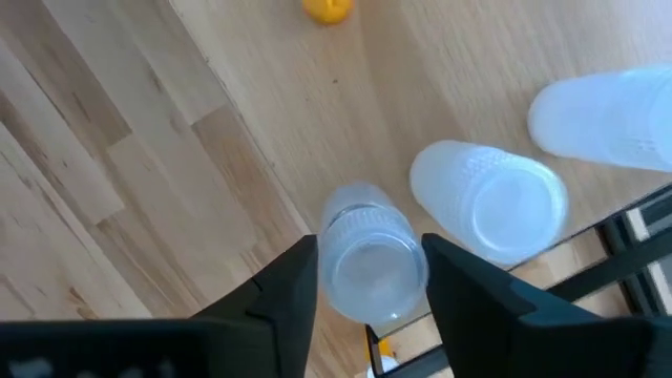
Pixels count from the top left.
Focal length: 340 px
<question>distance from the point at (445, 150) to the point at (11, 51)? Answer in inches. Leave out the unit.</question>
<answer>13.8</answer>
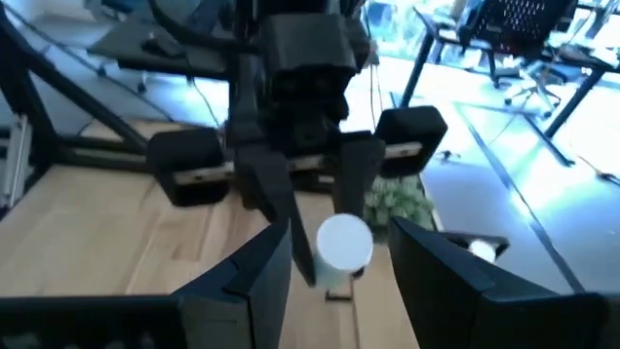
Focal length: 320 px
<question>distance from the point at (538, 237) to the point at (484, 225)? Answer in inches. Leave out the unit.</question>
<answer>13.5</answer>
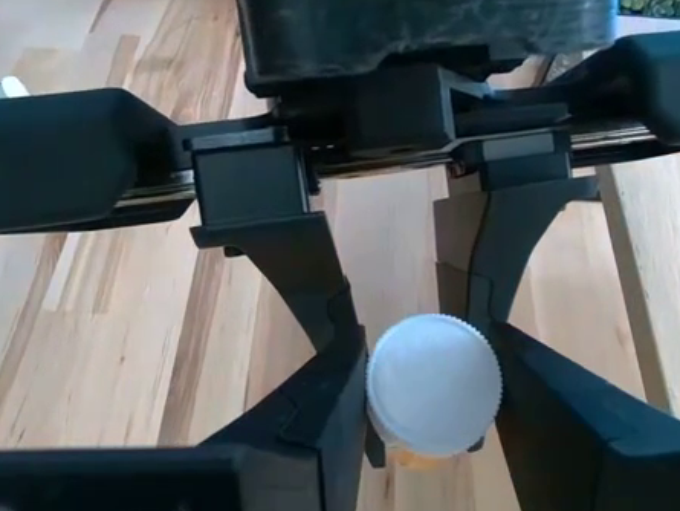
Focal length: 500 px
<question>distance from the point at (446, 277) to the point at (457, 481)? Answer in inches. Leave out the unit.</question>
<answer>6.4</answer>
